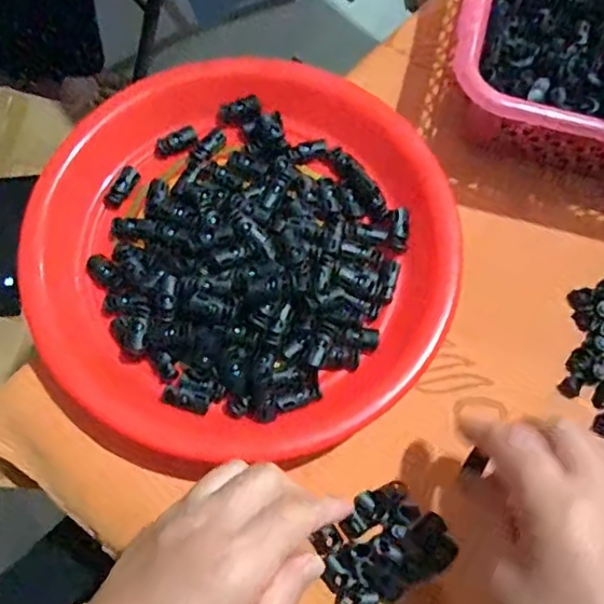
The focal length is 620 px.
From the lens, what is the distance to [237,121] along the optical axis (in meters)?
0.425

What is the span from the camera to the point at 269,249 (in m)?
0.366

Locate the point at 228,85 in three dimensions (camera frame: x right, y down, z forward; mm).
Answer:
(-50, -145, 422)

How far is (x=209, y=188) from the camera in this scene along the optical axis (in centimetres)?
39.6

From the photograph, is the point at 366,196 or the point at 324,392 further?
the point at 366,196

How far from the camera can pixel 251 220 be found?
1.245ft

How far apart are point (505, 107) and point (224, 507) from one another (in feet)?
0.917

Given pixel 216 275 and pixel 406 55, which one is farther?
pixel 406 55

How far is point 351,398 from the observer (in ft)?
1.172

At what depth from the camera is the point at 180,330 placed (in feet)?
1.152

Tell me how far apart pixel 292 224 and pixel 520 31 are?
0.210m

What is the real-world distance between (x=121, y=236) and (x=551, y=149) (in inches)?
11.27

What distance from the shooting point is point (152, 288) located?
367mm

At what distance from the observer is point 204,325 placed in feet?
1.158

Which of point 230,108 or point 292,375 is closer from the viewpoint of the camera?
point 292,375

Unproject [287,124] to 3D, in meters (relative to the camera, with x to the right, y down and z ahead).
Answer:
(-0.010, -0.119, 0.426)

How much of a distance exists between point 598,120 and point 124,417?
321 millimetres

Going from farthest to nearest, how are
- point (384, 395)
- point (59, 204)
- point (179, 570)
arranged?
point (59, 204) > point (384, 395) > point (179, 570)

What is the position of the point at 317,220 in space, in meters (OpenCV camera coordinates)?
(0.009, -0.050, 0.389)

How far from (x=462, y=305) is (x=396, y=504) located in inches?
5.65

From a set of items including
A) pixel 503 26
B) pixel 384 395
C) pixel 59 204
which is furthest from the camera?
pixel 503 26

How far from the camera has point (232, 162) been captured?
41.3 cm

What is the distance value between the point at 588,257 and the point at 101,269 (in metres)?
0.321
